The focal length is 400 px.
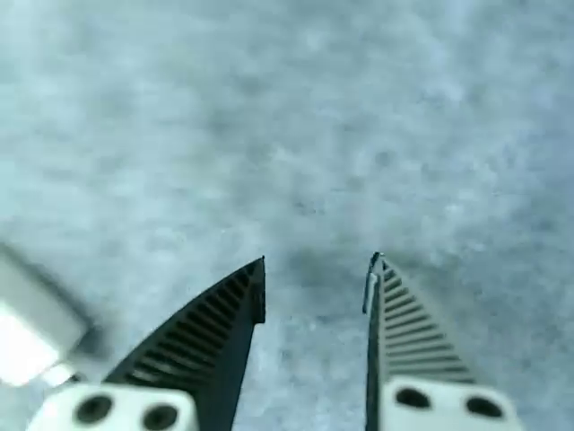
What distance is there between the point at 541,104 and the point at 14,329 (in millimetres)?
176

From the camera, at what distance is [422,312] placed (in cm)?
10.1

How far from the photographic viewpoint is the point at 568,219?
0.396 ft

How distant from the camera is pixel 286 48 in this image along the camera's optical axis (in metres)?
0.110

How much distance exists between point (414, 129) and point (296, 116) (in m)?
0.034

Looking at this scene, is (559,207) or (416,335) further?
(559,207)

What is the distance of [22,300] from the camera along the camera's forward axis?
0.143 metres

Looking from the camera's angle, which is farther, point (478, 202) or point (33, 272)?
point (33, 272)

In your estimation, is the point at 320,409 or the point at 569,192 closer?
the point at 569,192

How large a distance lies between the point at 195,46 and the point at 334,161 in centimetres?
5.0

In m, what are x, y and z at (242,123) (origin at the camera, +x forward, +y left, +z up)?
(0.120, 0.013, 0.028)

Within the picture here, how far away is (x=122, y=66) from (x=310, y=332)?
107 millimetres

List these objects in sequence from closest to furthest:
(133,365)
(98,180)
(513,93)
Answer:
(133,365)
(513,93)
(98,180)

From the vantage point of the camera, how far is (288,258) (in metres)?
0.137

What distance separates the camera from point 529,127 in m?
0.112

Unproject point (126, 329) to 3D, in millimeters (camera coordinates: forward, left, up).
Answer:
(157, 62, -43)

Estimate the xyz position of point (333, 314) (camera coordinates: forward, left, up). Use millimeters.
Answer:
(144, -16, -35)

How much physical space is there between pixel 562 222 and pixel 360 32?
0.082 metres

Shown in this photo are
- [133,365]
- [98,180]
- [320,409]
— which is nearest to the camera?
[133,365]

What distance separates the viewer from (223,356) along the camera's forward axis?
0.095 metres

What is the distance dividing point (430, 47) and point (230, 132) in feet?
0.195

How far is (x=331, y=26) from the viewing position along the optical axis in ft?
0.349

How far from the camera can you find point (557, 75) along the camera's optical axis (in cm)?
10.6
